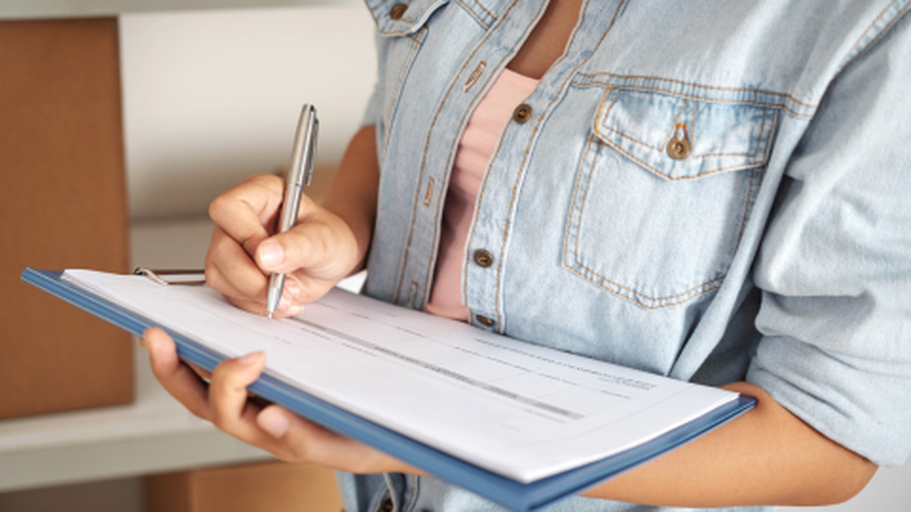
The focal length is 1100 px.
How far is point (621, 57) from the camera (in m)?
0.622
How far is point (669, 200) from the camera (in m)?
0.604
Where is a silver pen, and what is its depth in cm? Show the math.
Location: (295, 188)
Edge pixels: (270, 317), (312, 105)
Size in pixels = sqrt((312 - 270)^2 + (317 - 105)^2) = 216 px
Physical size: about 13.1 cm
Depth = focal length * physical size / size in pixels = 1100 * 13.1 / 216 = 66.7 cm
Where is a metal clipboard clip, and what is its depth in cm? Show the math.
Location: (171, 272)
Edge pixels: (133, 272), (204, 279)
Size in pixels = sqrt((204 - 133)^2 + (279 - 272)^2) = 71 px
Physical size: about 4.4 cm
Depth = focal length * physical size / size in pixels = 1100 * 4.4 / 71 = 68.2 cm
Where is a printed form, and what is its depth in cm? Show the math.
Location: (435, 374)
Edge pixels: (65, 277), (725, 402)
Size in pixels = sqrt((725 - 65)^2 + (402 - 277)^2) = 672 px
Physical size: about 34.1 cm
Depth = focal length * physical size / size in pixels = 1100 * 34.1 / 672 = 55.8 cm
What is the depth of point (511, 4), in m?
0.710
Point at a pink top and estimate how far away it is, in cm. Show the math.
Location: (469, 186)
Edge pixels: (435, 313), (505, 69)
Size in pixels = sqrt((505 - 435)^2 + (313 - 69)^2) = 254 px
Physical size: about 16.1 cm
Depth = focal length * physical size / size in pixels = 1100 * 16.1 / 254 = 69.7 cm
